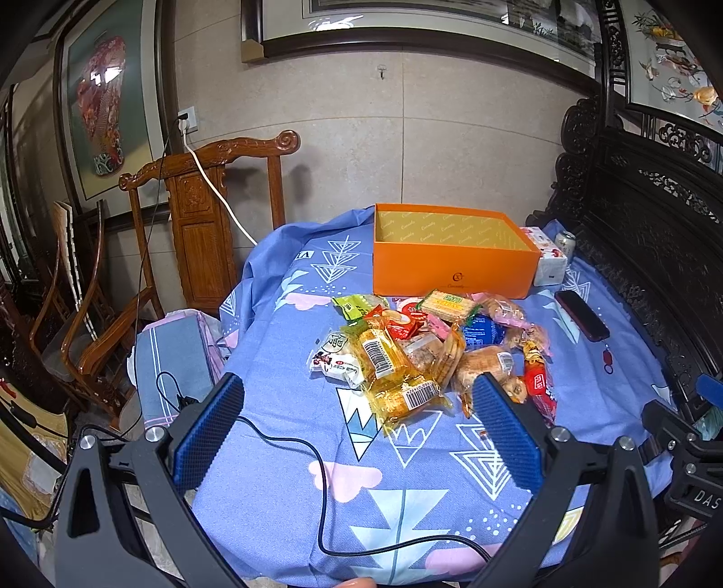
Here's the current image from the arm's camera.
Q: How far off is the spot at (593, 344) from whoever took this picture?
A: 40.3 cm
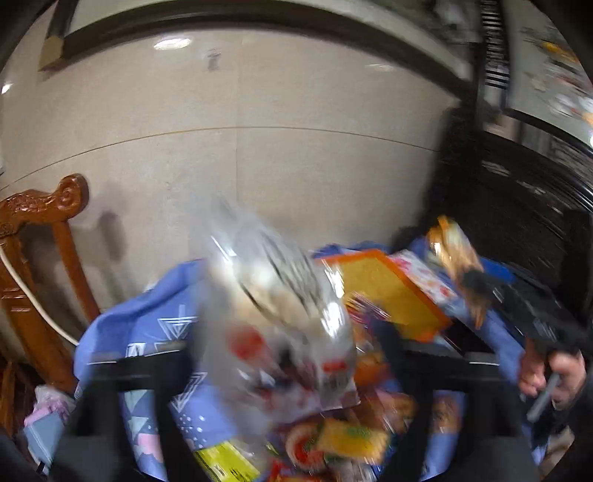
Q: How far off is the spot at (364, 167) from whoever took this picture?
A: 49.1 cm
